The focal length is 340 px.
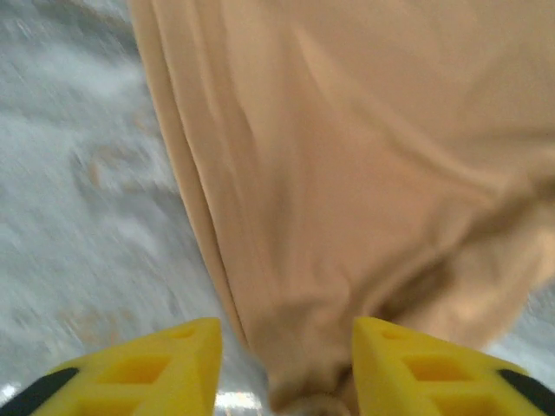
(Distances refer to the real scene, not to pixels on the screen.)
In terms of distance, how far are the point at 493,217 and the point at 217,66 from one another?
6.41 inches

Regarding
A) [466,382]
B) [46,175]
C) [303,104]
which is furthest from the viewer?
[303,104]

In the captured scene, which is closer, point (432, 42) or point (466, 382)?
point (466, 382)

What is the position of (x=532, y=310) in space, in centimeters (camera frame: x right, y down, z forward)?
(15.1, 6.2, 20.3)

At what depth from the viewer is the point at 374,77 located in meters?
0.167

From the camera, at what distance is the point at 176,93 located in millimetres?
137

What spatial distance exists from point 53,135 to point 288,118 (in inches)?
3.64

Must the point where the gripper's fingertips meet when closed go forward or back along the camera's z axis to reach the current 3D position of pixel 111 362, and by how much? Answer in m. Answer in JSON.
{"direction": "back", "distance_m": 0.026}

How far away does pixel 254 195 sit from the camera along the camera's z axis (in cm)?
14.8

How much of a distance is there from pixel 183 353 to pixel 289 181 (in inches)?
3.77

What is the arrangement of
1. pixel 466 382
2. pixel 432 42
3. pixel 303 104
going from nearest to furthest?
pixel 466 382, pixel 303 104, pixel 432 42

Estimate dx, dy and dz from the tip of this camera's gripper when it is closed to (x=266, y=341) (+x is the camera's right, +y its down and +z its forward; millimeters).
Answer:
(-8, 24, 56)

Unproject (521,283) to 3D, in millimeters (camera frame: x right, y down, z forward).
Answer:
(132, 41, 185)

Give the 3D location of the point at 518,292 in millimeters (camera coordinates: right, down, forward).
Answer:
(130, 46, 185)

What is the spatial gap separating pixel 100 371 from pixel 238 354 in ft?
0.295

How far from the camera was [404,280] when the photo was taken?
0.168 meters

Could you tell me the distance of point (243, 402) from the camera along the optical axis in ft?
0.482

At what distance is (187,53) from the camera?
13.8 centimetres

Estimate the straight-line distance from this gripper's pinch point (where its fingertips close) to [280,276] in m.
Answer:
0.059

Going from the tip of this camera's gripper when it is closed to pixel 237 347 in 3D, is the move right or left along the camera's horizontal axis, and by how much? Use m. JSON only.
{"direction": "left", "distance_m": 0.020}

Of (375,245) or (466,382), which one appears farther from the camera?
(375,245)

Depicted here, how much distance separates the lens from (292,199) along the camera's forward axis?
6.04 inches

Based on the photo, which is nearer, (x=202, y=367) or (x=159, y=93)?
(x=202, y=367)

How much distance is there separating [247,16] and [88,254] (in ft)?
0.387

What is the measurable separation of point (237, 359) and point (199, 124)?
3.97 inches

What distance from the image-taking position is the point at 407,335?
78 millimetres

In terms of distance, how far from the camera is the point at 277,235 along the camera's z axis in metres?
0.151
